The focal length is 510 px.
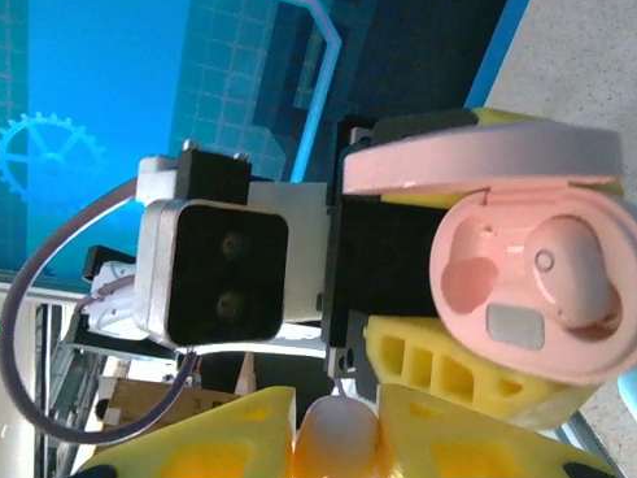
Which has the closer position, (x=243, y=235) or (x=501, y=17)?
(x=243, y=235)

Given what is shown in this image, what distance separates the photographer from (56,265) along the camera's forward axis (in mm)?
836

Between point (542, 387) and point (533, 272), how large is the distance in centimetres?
2.9

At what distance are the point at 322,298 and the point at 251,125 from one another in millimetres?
597

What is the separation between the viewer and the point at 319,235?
0.191 m

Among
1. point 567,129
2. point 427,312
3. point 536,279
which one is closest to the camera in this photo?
point 567,129

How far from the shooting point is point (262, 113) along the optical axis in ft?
2.422

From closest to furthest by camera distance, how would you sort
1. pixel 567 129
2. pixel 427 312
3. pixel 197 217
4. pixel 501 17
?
1. pixel 567 129
2. pixel 197 217
3. pixel 427 312
4. pixel 501 17

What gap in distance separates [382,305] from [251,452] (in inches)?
4.57

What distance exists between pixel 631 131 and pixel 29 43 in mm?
707

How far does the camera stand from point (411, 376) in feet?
0.464

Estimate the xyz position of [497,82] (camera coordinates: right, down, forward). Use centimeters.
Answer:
(23.6, -20.7, 65.7)

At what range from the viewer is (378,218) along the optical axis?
177 mm

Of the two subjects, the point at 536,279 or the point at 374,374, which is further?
the point at 374,374

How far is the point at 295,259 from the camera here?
0.186m

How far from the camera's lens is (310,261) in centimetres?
18.9

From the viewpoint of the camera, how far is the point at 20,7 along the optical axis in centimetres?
63.2

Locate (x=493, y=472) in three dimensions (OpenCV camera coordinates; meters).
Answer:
(0.024, 0.032, 0.071)

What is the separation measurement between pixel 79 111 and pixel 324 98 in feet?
1.136

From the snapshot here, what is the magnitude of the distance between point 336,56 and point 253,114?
146 millimetres

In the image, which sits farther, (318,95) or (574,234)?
(318,95)

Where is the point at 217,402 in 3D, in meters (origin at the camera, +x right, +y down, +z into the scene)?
(-0.431, 0.694, 2.200)

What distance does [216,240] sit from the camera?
148mm
